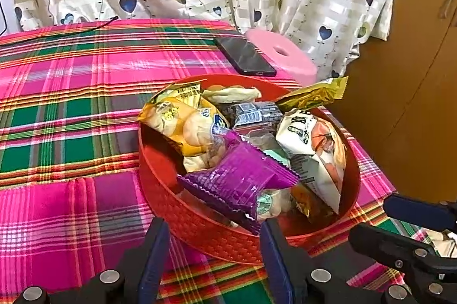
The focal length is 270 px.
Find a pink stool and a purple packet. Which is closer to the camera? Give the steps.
Pink stool: pixel (277, 48), depth ≈ 73.8 cm
Purple packet: pixel (231, 187), depth ≈ 16.4 cm
Depths: 16.4 < 73.8
Closer: purple packet
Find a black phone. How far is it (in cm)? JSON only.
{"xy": [239, 50], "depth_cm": 49.6}
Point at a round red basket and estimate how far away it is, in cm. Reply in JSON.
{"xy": [214, 239], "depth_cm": 17.7}
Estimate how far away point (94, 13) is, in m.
0.61
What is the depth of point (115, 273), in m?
0.08
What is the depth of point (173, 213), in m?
0.18
